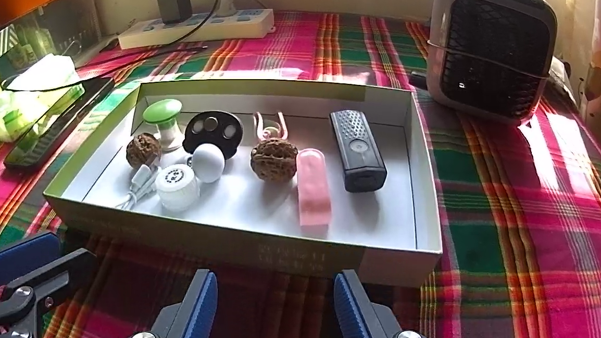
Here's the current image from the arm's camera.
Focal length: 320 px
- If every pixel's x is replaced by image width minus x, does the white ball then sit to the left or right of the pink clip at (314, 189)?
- right
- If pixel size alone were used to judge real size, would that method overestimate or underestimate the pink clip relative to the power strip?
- overestimate
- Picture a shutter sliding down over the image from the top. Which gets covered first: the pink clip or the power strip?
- the power strip
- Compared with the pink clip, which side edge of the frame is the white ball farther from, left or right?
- right
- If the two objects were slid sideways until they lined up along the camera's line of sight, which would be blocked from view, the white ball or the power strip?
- the power strip
